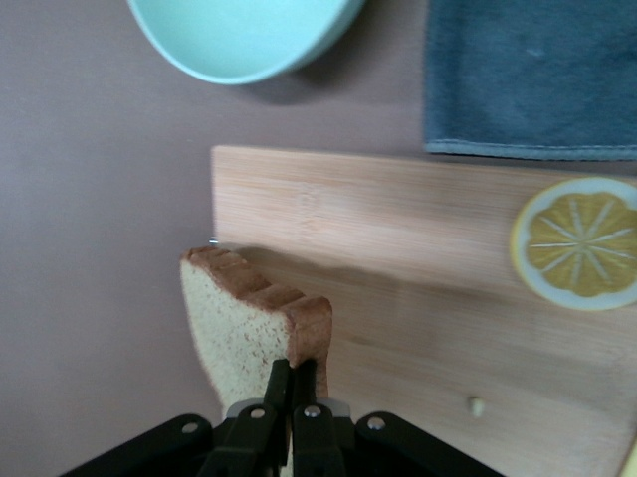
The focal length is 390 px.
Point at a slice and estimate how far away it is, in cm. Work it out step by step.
Location: (573, 238)
Edge pixels: (573, 180), (573, 307)
Size in pixels = 307 - 180 = 127 px
Real size ≈ 5.7 cm
Depth = focal length · real size / size in pixels = 390 · 5.7 / 127 = 17.5 cm
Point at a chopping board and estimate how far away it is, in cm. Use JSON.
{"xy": [401, 238], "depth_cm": 20.2}
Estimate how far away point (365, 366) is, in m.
0.23
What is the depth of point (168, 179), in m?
0.28
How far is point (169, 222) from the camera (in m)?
0.29
